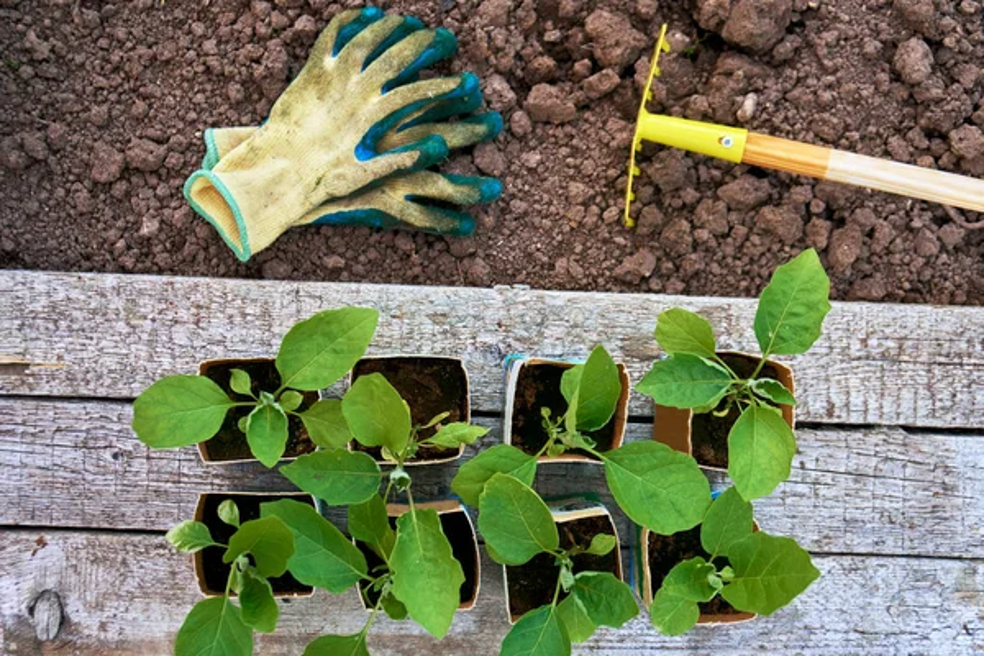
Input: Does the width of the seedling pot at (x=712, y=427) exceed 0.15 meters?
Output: nope
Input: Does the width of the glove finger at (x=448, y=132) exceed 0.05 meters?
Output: nope
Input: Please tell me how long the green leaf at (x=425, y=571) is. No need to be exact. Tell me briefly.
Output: Roughly 0.08 meters at its longest.
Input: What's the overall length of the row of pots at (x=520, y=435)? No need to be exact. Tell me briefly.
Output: 0.43 meters end to end.
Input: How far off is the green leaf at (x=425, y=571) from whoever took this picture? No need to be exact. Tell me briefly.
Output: Maybe 0.69 meters.
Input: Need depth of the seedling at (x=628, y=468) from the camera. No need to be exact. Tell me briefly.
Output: The seedling at (x=628, y=468) sits about 0.73 meters away.
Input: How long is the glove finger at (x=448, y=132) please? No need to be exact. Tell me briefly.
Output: About 0.10 meters, I think.
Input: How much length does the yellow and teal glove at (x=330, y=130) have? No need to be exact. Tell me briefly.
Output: 0.25 meters.
